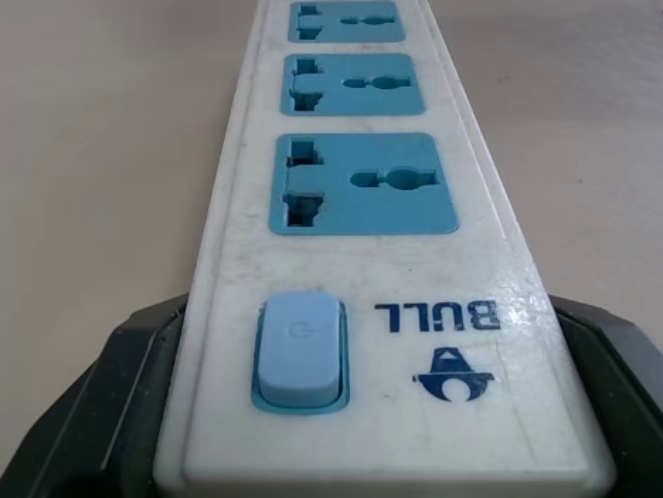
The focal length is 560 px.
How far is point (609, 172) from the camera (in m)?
0.164
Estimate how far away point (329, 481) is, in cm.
6.4
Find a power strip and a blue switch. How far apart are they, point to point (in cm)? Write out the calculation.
Power strip: pixel (378, 412), depth ≈ 7.0 cm
Blue switch: pixel (299, 358), depth ≈ 7.3 cm
Gap across the image ≈ 1.2 cm
Depth gap = 7.3 − 7.0 = 0.3 cm
Distance = √(gap across the image² + depth gap²) = √(1.2² + 0.3²) = 1.2 cm
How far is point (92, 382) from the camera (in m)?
0.070
